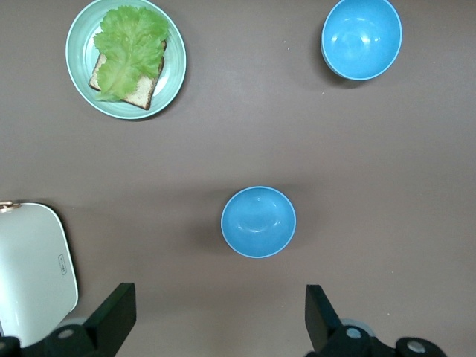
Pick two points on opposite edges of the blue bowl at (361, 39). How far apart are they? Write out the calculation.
True size ≈ 12.8 cm
Edge pixels: (321, 40), (401, 40)
Size in pixels = 401 - 321 = 80 px
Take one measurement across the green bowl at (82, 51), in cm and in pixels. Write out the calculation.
True size ≈ 19.7 cm
Edge pixels: (66, 59), (185, 59)
Size in pixels = 185 - 66 = 119 px
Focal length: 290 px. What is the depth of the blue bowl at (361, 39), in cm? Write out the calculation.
Distance = focal length × true size / size in pixels = 290 × 12.8 / 80 = 46.4 cm
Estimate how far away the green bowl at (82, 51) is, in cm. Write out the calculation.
Distance = focal length × true size / size in pixels = 290 × 19.7 / 119 = 48.0 cm
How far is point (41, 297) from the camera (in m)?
0.46
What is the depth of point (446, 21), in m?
0.51
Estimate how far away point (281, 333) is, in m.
0.61
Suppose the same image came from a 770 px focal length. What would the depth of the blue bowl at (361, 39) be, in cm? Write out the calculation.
Distance = focal length × true size / size in pixels = 770 × 12.8 / 80 = 123.2 cm
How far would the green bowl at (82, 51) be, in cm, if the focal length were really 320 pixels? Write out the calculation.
Distance = focal length × true size / size in pixels = 320 × 19.7 / 119 = 53.0 cm
